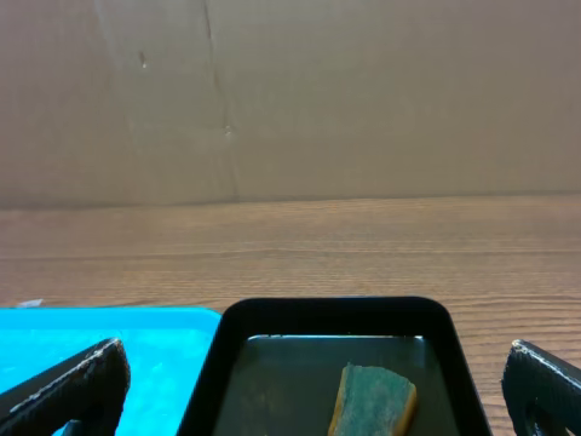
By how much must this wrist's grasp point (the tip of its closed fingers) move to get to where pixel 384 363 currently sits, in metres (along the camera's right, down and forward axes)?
(0.071, 0.085, 0.222)

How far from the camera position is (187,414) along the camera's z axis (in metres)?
0.252

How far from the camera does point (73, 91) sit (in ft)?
1.979

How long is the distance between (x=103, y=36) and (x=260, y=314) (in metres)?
0.462

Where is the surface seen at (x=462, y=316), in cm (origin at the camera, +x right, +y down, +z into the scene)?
(16.4, 9.4, 36.2)

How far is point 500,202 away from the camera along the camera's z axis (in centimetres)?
57.6

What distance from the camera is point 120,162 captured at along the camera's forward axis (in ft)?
2.141

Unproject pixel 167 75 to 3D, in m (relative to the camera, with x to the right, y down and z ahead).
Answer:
(-0.177, -0.206, 0.576)

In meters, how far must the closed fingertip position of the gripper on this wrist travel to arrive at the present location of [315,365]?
0.247

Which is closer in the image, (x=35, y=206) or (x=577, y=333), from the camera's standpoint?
(x=577, y=333)

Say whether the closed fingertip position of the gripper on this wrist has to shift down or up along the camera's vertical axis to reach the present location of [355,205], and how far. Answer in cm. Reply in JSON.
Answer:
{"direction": "up", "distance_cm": 5.4}

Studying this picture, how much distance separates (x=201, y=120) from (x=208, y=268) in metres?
0.243

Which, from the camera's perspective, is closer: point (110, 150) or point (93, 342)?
point (93, 342)

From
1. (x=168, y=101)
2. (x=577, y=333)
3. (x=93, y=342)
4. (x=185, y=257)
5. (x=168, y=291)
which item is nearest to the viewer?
(x=577, y=333)

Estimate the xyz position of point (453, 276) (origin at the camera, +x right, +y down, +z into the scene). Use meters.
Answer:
(0.179, 0.065, 0.421)

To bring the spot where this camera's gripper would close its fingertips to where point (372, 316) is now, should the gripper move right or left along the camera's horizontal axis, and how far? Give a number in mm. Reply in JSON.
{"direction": "right", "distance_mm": 66}

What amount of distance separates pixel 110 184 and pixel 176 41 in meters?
0.266

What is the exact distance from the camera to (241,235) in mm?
554

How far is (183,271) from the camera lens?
48.1cm

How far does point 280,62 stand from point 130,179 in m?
0.316

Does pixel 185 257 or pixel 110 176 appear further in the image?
pixel 110 176

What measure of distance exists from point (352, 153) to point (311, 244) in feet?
0.571

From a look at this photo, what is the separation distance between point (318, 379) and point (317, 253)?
7.84 inches

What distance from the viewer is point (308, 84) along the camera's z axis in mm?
560

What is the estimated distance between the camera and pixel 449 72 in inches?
20.85

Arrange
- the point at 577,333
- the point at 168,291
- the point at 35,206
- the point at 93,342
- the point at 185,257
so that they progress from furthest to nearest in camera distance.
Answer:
the point at 35,206, the point at 185,257, the point at 168,291, the point at 93,342, the point at 577,333

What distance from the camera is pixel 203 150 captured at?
0.627m
